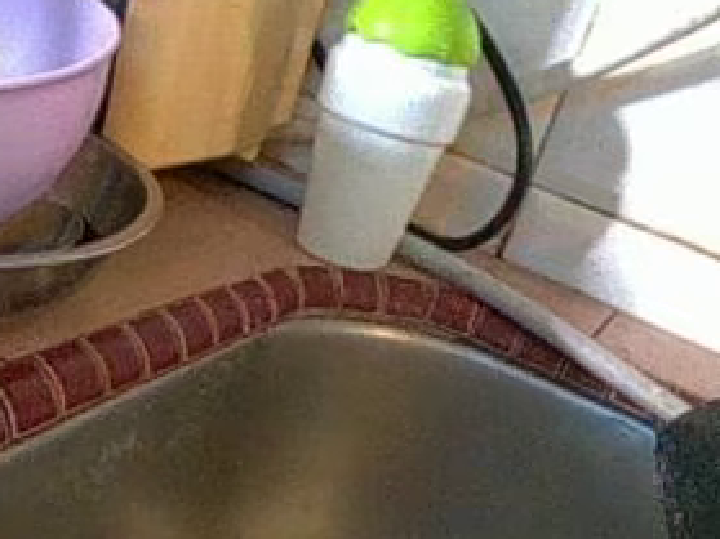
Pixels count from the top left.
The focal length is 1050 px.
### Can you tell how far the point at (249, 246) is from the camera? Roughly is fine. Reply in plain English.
The distance between the lens and the point at (249, 246) is 39cm.

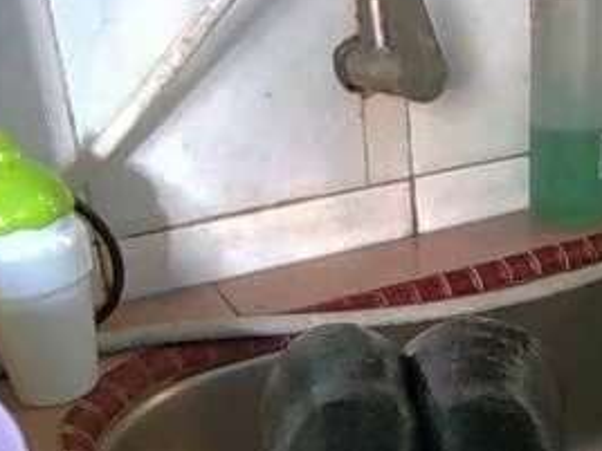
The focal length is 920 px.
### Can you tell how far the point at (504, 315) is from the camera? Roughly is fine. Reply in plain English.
The distance between the lens and the point at (504, 315) is 47cm.

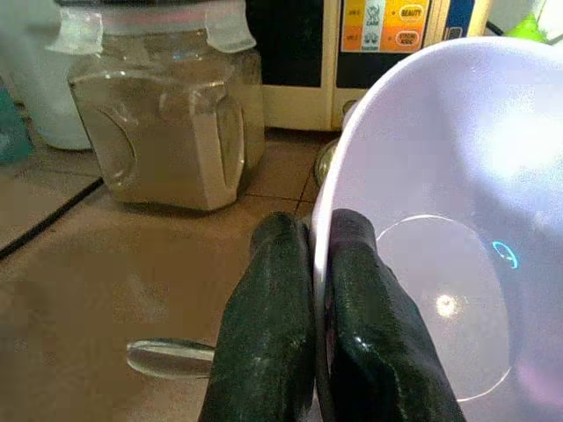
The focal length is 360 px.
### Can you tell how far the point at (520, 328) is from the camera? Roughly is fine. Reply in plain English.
The distance between the lens and the point at (520, 328) is 14cm.

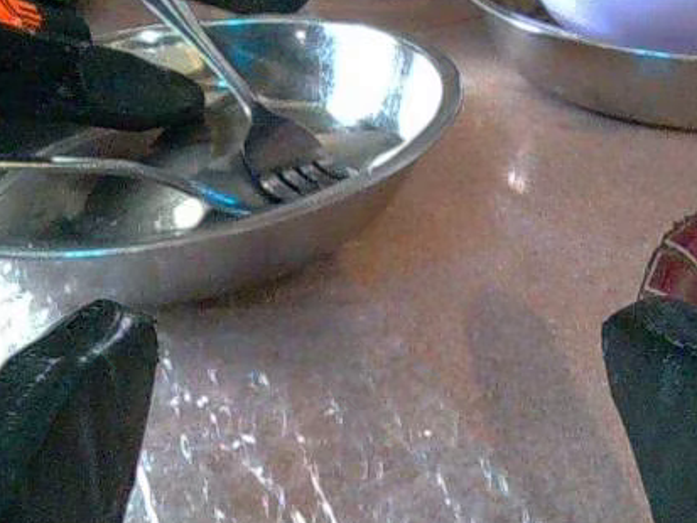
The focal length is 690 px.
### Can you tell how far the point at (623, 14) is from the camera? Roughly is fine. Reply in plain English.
The distance between the lens and the point at (623, 14) is 22cm.

